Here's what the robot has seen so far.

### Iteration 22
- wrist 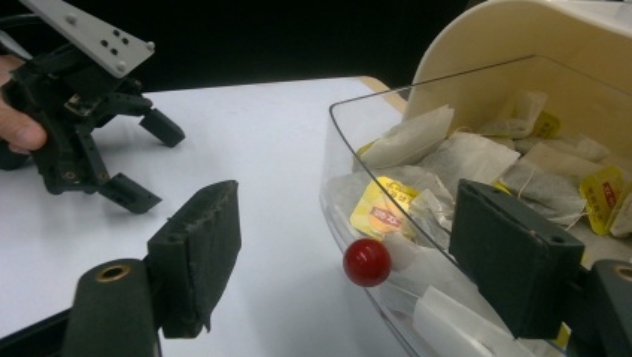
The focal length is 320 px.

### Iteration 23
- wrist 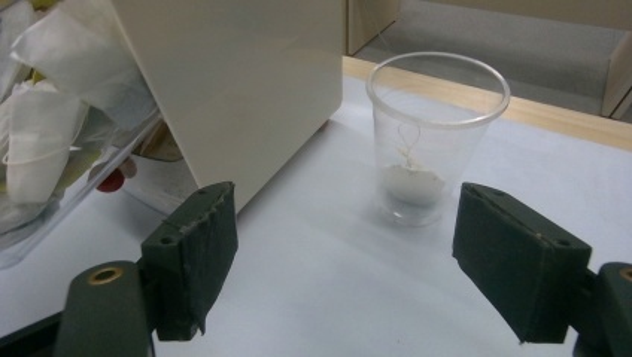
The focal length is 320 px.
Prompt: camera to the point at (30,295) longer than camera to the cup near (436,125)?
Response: Yes

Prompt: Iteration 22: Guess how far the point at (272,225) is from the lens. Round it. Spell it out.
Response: Eleven inches

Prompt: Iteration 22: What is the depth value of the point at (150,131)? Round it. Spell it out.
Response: Thirteen inches

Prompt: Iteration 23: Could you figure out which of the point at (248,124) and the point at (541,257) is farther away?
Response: The point at (248,124)

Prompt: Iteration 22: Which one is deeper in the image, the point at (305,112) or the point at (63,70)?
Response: The point at (305,112)

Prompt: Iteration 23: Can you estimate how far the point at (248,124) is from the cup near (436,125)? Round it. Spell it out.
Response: Four inches

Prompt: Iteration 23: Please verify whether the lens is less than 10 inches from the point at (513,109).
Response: No

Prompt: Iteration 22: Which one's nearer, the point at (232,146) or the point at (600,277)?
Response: The point at (600,277)

